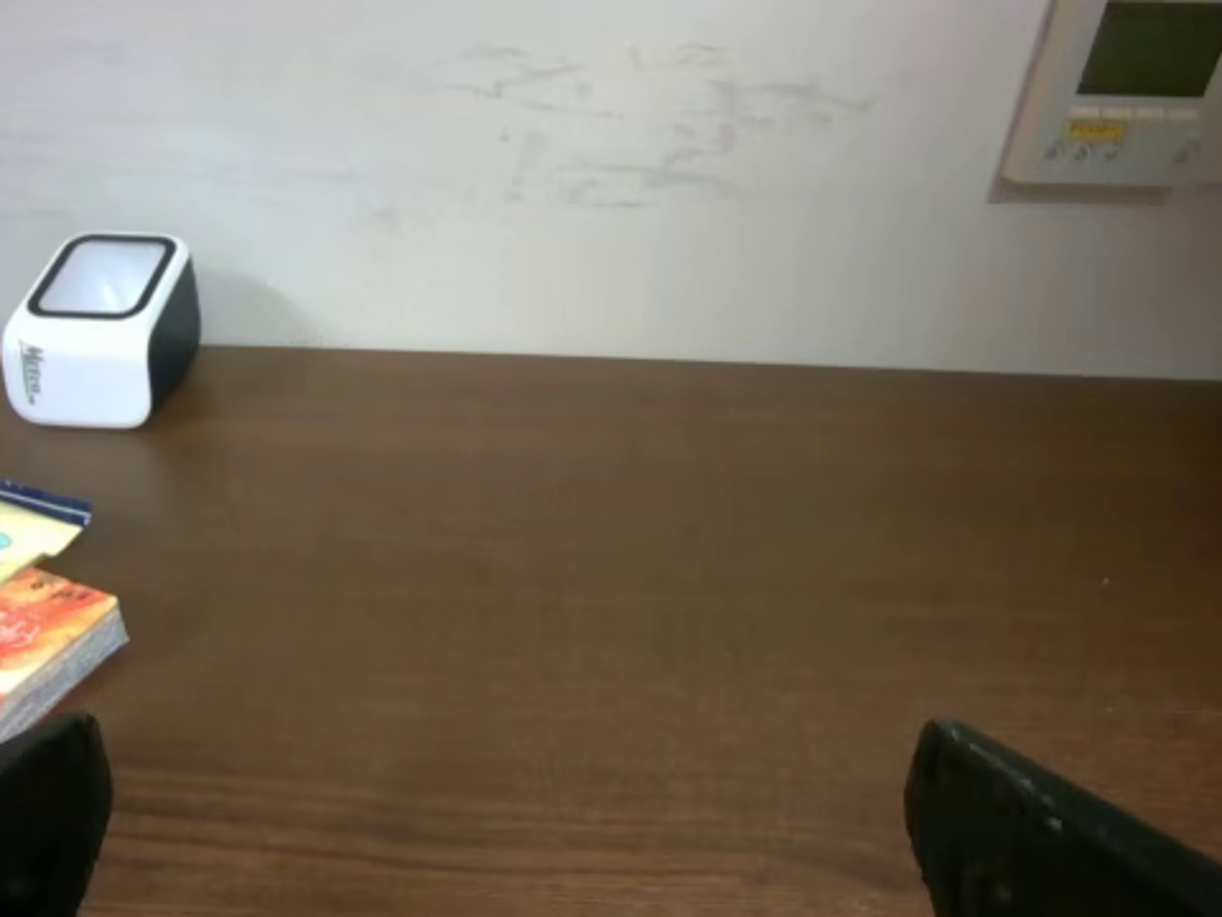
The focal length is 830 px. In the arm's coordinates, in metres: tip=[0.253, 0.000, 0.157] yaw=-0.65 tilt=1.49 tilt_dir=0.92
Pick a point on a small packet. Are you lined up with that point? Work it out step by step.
Small packet: pixel (16, 650)
Where the gripper would land if lowered vertically: below the image
Gap right in the image ≈ -0.177 m
Gap up in the image ≈ 0.160 m
Image right, in the arm's axes = (cos(yaw), sin(yaw)) = (cos(-0.65), sin(-0.65)) = (0.796, -0.605)
Image up, in the arm's axes = (-sin(yaw), cos(yaw)) = (0.605, 0.796)
Move = gap right × image right + gap up × image up = -0.177 × (0.796, -0.605) + 0.160 × (0.605, 0.796) = (-0.044, 0.234) m
Target = tip + move = (0.253, 0.000) + (-0.044, 0.234) = (0.209, 0.234) m
Distance to move = √((-0.044)² + 0.234²) = 0.238 m
Lined up (within 0.02 m)? 0.238 ≥ 0.02, so no
